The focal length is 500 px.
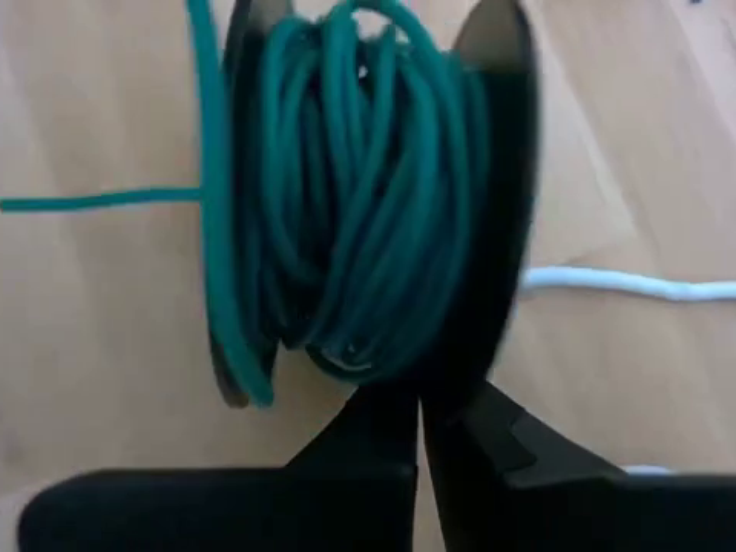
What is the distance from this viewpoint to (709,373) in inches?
5.07

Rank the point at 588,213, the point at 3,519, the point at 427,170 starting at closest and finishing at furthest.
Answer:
the point at 427,170, the point at 3,519, the point at 588,213

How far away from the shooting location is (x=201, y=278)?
0.113 meters

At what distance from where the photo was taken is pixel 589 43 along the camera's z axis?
0.139 meters

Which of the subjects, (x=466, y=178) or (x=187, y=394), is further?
(x=187, y=394)

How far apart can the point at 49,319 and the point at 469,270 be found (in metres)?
0.089

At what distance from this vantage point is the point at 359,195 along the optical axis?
69mm

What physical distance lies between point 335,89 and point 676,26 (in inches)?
5.15

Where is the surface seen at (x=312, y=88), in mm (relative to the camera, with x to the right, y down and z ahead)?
(-8, -27, 72)

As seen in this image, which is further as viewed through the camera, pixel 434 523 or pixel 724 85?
pixel 724 85

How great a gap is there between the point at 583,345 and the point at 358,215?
0.269 ft

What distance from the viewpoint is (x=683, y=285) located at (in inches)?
5.06

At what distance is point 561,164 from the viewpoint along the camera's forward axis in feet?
0.431

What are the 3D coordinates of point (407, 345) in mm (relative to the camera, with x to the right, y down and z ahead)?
(6, 11, 75)

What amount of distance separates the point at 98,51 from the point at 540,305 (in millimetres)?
122

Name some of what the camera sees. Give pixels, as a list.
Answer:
- round teal wire coil (358, 200)

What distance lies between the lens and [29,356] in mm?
103

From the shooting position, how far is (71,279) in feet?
0.351
